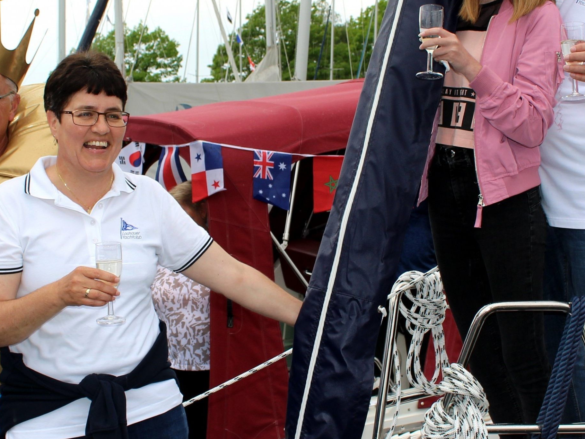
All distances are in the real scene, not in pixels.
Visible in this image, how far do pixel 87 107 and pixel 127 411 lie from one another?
0.82 m

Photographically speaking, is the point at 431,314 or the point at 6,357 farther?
the point at 431,314

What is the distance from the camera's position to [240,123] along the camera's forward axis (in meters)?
3.81

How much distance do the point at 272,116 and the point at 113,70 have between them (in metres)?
1.77

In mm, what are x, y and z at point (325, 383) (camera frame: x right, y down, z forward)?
(90, 458, 2276)

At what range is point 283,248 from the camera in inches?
162

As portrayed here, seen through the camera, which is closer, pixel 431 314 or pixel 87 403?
pixel 87 403

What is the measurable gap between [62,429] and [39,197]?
23.9 inches

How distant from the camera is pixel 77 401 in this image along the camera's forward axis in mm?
2102

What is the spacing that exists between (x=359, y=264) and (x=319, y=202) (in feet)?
6.58

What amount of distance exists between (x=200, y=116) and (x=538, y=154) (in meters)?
2.19

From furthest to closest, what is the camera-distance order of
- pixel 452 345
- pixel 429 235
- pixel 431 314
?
pixel 452 345 → pixel 429 235 → pixel 431 314

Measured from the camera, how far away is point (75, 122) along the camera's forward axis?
7.07 feet

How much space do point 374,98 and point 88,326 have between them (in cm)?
102

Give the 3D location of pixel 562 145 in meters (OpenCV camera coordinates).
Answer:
(0.76, -0.21, 2.29)

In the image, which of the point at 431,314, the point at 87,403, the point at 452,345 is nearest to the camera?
the point at 87,403

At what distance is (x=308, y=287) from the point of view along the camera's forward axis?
7.82 ft

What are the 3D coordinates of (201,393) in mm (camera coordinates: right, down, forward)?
(-453, 856, 4000)

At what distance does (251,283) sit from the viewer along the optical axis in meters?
2.45

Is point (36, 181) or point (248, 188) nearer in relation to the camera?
point (36, 181)

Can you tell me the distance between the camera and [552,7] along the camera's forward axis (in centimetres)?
218

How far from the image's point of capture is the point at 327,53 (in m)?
38.4

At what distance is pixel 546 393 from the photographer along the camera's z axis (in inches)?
81.6
